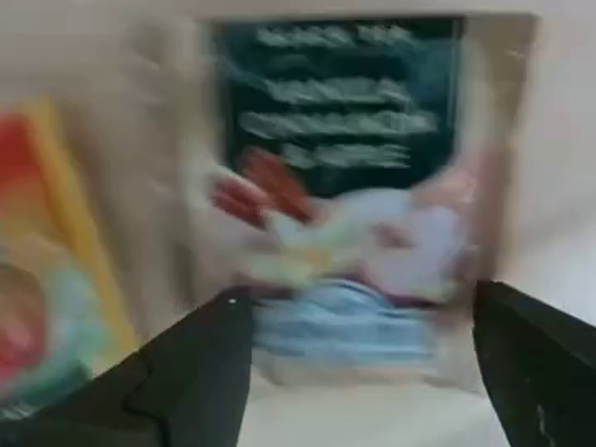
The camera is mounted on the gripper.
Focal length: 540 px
**How far is the point at (313, 280) from me, looking through this camera?
A. 7 inches B. 2 inches C. 4 inches**
C. 4 inches

**camera to the dark-topped sachet at (346, 199) distance pls
Report lengths in inches. A rough figure will do.**
4 inches

**The point at (211, 437) vs the point at (575, 65): is the first one nearer the camera?
A. Yes B. No**
A. Yes

**What's the range from the camera to the point at (174, 285)?
A. 3 inches B. 2 inches C. 4 inches D. 7 inches**
C. 4 inches

**What depth does the camera see the point at (500, 2) at?
A. 17 inches B. 2 inches C. 4 inches D. 8 inches**
C. 4 inches

**Camera distance of the point at (449, 22)?
A. 18 inches B. 6 inches C. 3 inches D. 11 inches**
C. 3 inches

